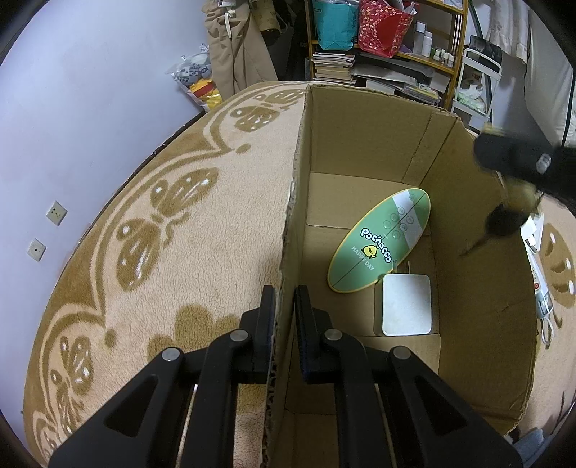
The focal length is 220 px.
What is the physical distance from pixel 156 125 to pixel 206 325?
43.19 inches

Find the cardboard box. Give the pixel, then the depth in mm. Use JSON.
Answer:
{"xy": [360, 143], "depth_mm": 190}

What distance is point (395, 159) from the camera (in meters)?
0.198

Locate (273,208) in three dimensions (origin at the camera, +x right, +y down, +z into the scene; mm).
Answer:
(-13, -27, 234)

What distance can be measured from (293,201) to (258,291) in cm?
11.8

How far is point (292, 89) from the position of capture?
0.413 meters

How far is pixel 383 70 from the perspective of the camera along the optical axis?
2.459 feet

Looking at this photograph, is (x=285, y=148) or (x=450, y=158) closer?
(x=450, y=158)

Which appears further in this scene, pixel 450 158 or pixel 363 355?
pixel 450 158

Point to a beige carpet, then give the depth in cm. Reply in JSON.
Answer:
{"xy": [162, 252], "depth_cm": 22.4}

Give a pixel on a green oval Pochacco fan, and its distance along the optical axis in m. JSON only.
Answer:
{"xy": [381, 239], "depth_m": 0.186}

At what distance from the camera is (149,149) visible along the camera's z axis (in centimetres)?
91.0

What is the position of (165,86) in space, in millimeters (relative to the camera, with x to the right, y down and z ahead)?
(-588, -728, 795)

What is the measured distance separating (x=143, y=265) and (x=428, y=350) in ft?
1.004

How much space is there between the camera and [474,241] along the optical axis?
0.125m

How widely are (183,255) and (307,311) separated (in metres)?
0.173

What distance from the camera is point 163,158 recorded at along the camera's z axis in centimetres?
32.7

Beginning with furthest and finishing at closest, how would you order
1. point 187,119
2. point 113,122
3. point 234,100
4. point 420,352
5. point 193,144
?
point 187,119, point 113,122, point 234,100, point 193,144, point 420,352

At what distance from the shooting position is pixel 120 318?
0.609ft

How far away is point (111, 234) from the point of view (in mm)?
251
